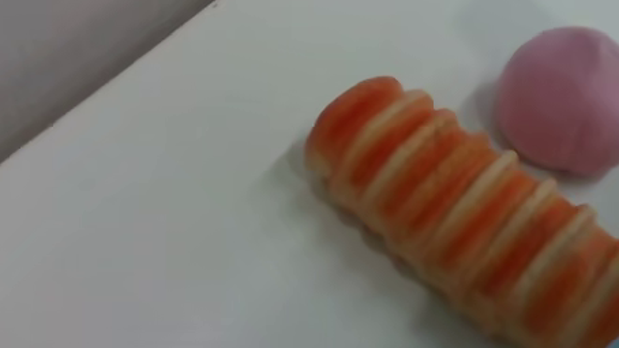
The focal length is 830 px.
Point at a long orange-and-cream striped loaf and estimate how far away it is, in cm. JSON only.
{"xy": [477, 221], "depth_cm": 30.2}
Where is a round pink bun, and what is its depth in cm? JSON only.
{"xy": [574, 98], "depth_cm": 33.7}
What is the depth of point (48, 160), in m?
0.34
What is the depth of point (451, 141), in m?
0.32
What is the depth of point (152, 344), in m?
0.30
